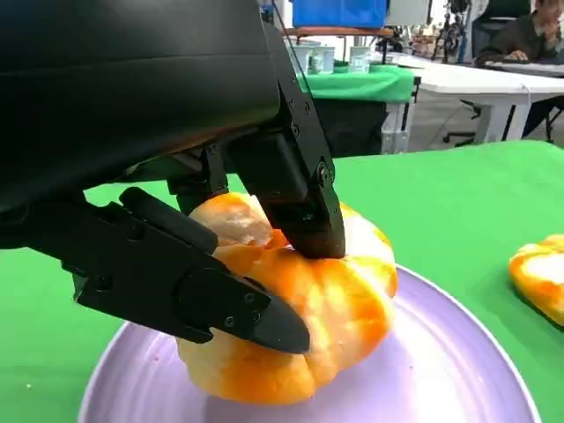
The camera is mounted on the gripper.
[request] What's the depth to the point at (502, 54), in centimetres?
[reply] 236.9 centimetres
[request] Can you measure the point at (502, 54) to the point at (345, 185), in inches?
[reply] 103.5 inches
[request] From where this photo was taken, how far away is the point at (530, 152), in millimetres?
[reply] 533 millimetres
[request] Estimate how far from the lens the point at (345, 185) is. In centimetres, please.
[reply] 43.0 centimetres
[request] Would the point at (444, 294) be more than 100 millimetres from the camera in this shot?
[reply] yes
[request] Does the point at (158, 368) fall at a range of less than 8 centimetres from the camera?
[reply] no
